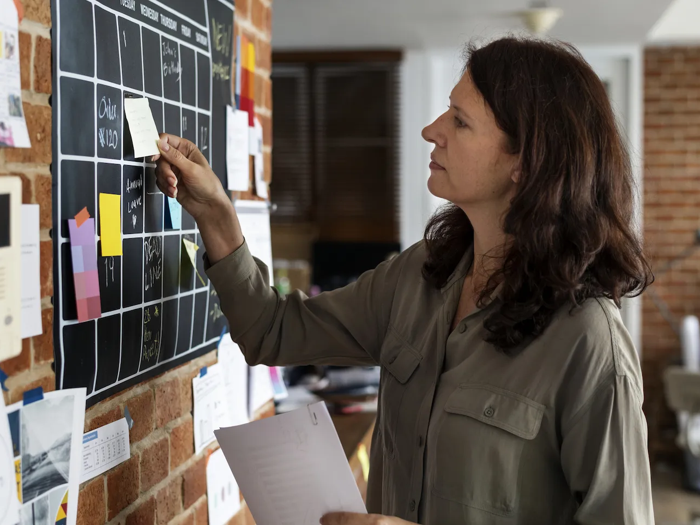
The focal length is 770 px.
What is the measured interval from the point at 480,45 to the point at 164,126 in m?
0.59

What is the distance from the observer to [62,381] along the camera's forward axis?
3.25ft

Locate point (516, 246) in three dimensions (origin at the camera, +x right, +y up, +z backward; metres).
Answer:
(0.27, 0.03, -1.23)

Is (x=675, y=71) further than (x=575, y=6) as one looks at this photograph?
Yes

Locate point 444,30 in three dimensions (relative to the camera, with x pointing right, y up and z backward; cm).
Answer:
(56, 138, -457)

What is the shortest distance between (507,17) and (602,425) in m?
3.39

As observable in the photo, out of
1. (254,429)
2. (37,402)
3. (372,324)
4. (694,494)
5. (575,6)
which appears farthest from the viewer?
(694,494)

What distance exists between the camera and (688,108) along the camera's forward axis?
206 inches

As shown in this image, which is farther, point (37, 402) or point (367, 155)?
point (367, 155)

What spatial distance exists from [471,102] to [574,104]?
165 millimetres

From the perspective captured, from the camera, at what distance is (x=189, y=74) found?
4.46ft

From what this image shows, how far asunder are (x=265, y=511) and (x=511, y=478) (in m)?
0.39

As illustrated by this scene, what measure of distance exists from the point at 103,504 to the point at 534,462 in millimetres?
648

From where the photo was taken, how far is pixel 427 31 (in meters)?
4.61

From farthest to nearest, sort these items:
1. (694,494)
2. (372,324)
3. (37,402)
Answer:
1. (694,494)
2. (372,324)
3. (37,402)

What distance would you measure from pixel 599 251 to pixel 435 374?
0.34 metres

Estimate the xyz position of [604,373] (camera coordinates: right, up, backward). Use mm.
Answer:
(375, -164, -1131)

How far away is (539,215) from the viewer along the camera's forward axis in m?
1.20

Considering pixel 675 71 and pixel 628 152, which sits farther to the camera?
pixel 675 71

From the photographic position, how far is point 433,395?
1279 mm

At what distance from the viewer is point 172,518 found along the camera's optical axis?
4.49ft

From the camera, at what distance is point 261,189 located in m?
1.84

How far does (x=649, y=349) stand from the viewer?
17.5ft
